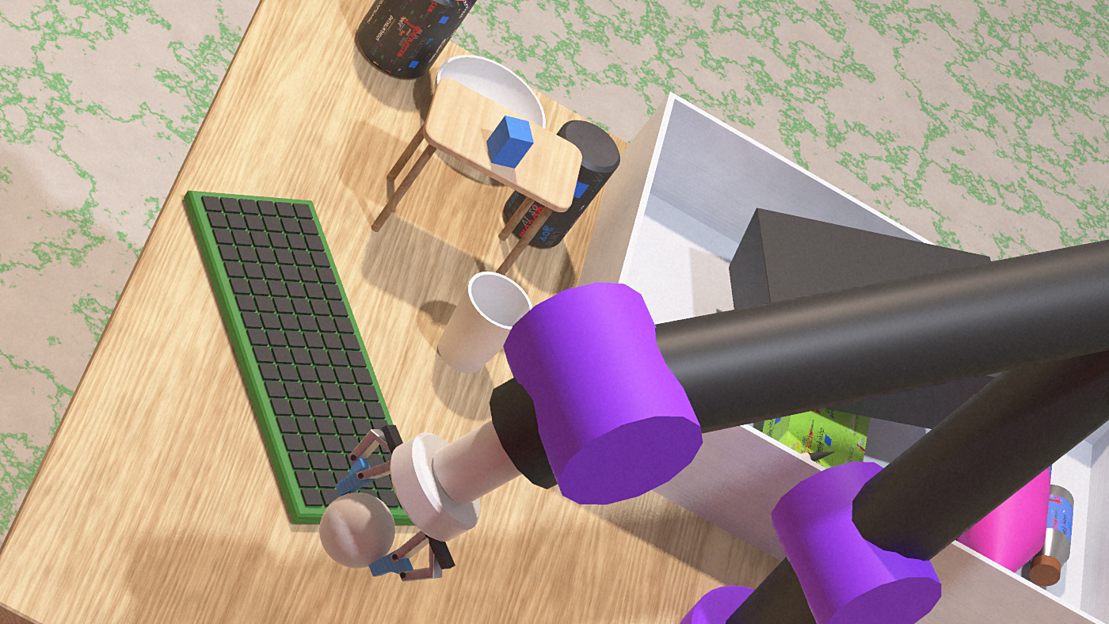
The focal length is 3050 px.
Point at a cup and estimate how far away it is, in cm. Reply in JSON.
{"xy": [482, 321], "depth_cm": 274.2}
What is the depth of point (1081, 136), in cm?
513.7
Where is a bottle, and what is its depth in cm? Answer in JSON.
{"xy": [1054, 539], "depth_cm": 300.1}
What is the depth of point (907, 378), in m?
2.265
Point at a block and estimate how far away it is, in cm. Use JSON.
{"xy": [509, 142], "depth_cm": 277.4}
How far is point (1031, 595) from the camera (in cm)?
282.0
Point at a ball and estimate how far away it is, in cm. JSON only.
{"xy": [356, 530], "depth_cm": 225.1}
